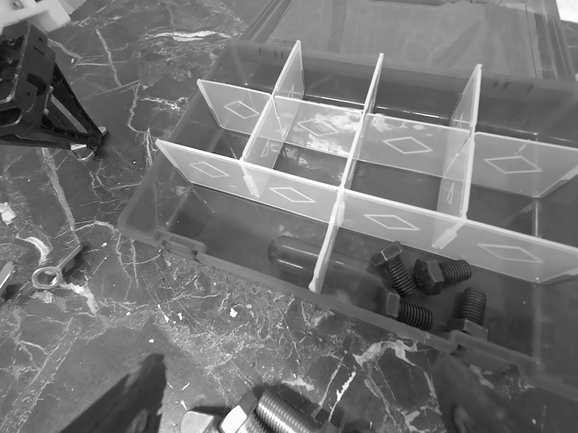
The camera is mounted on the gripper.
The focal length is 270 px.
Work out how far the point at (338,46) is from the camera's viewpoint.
The distance from the camera to the point at (338,46) comes out to 31.1 cm.

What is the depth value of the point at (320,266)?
The range from the camera to the point at (320,266) is 15.6 cm.

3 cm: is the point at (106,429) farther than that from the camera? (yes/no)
Yes.

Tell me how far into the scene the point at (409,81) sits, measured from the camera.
The point at (409,81) sits 23.2 cm from the camera.

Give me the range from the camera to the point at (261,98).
In camera coordinates, the point at (261,98) has a depth of 22.1 cm.

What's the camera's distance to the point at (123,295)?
Judging by eye, the point at (123,295) is 23.0 cm from the camera.

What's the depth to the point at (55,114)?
The camera is separated from the point at (55,114) by 24.4 cm.

